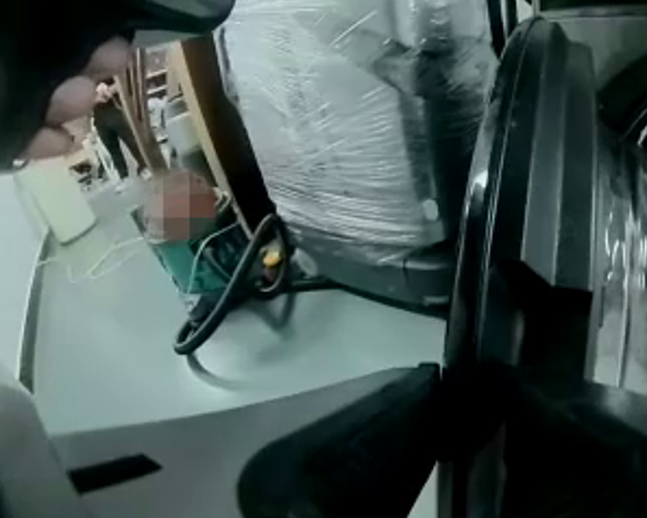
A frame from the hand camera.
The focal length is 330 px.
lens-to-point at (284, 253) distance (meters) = 1.261
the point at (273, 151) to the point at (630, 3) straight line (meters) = 0.899
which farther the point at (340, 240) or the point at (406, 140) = point at (340, 240)
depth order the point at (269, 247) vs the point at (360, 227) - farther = point at (269, 247)
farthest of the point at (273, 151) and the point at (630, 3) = point at (273, 151)
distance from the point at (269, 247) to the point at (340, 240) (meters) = 0.423
